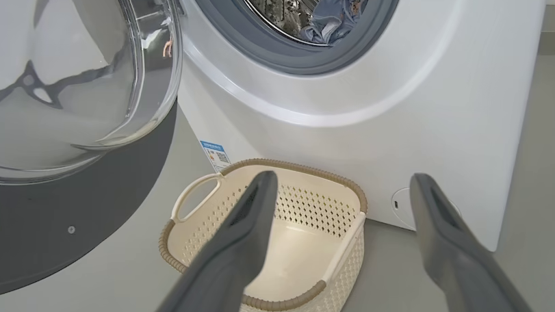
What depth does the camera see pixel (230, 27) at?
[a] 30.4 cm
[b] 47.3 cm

b

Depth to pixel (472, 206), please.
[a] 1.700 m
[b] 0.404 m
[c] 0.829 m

b

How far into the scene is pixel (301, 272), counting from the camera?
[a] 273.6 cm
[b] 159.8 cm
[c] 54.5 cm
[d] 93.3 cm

c

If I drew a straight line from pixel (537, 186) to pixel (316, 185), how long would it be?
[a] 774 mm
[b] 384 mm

b

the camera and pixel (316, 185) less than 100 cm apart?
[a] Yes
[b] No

a

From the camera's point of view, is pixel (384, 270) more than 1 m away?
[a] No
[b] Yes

a

